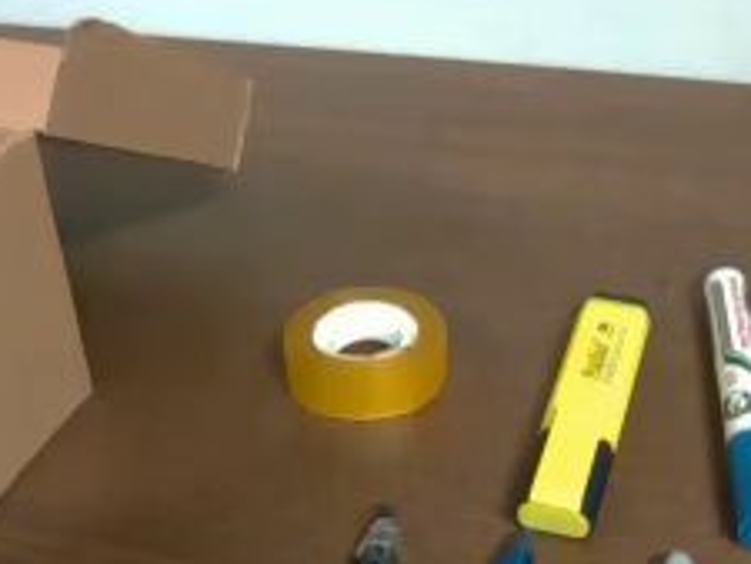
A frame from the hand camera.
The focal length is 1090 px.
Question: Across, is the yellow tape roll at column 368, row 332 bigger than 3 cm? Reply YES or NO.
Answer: YES

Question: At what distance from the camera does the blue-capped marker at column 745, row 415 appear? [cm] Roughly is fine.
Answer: Its depth is about 35 cm.

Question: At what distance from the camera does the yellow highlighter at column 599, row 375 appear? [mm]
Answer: I'd say 368 mm.

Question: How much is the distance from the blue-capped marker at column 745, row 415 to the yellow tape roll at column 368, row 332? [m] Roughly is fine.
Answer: About 0.13 m, straight-line.

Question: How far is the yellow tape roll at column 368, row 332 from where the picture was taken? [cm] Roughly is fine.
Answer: Its depth is about 38 cm.

